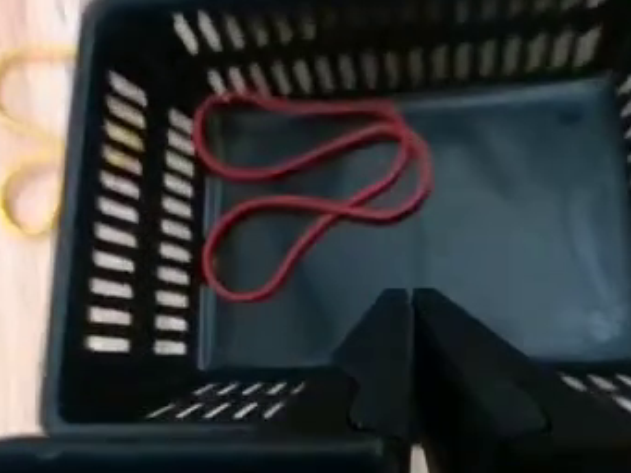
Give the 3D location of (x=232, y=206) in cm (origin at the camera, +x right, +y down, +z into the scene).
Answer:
(-2.7, -1.0, 19.5)

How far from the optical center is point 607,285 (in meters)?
0.165

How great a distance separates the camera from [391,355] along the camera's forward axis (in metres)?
0.076

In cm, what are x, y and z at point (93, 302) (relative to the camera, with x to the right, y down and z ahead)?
(-5.4, 1.6, 15.0)

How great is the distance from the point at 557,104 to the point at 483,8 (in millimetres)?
43

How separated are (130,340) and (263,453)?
13.5cm

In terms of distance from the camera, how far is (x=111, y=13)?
15.5 centimetres

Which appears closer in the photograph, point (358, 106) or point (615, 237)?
point (615, 237)

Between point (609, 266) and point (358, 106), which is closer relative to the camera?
point (609, 266)

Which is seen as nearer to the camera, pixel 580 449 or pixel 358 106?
pixel 580 449

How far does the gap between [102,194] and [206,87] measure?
0.177 ft

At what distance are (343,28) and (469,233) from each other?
0.228 feet

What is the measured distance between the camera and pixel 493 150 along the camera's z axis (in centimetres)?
17.7

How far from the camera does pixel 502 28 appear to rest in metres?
0.155

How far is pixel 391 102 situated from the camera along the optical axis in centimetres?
18.6

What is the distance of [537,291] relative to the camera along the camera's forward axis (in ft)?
0.556

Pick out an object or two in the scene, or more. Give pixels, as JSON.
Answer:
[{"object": "red rubber band", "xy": [293, 202]}]

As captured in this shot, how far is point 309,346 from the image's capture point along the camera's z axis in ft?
0.605
